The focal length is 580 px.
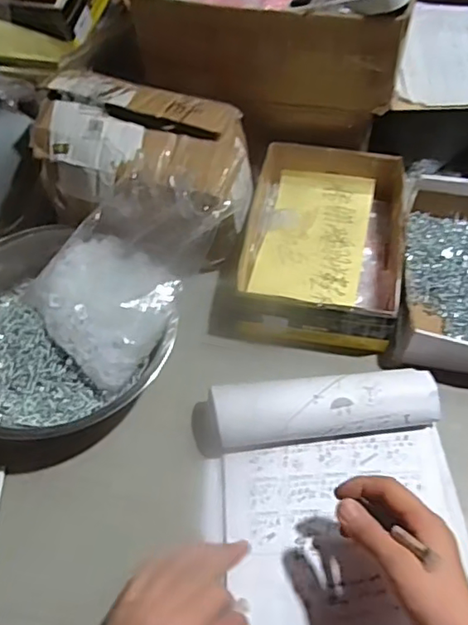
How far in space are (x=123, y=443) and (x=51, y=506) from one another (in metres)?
0.087

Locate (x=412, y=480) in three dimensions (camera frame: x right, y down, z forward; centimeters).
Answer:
(17.1, 16.0, 54.5)

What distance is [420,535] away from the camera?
0.423 meters

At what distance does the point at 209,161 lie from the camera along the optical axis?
0.602 m

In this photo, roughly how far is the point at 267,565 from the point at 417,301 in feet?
1.126

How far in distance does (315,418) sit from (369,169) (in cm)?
36.1

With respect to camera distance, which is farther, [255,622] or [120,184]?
[120,184]

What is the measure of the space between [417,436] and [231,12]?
0.480m

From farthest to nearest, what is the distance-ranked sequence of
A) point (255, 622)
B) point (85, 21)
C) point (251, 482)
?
1. point (85, 21)
2. point (251, 482)
3. point (255, 622)

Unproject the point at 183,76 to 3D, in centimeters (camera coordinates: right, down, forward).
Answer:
(-6.1, -28.7, 70.4)

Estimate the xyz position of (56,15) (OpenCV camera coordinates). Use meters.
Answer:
(-0.230, -0.386, 0.760)

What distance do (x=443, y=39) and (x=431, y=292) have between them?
1.245 ft

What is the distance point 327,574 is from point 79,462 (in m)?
0.263

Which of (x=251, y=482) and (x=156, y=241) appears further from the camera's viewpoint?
(x=156, y=241)

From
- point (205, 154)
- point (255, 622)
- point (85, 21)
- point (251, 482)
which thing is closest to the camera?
point (255, 622)

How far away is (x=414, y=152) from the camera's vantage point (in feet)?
2.567

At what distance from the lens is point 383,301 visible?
0.653 m

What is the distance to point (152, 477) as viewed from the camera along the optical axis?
601mm

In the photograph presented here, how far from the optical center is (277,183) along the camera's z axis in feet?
2.509

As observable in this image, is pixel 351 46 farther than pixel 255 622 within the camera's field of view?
Yes

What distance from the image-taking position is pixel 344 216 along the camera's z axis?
730 mm

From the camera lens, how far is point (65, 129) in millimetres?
603

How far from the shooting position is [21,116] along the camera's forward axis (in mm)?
721
